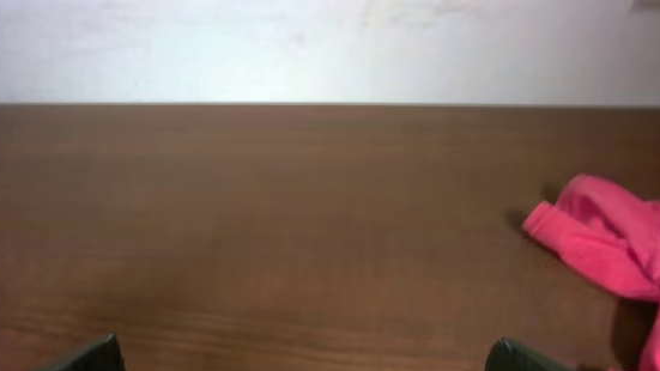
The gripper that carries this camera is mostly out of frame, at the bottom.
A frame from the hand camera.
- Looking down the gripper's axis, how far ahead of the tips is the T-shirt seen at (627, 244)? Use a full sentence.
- The fingertips would draw even with the T-shirt seen at (627, 244) after a forward move of 0.23 m.
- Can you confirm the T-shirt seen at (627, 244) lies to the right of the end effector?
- yes
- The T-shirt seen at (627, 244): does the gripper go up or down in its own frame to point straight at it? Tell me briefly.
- It's down in the gripper's frame.
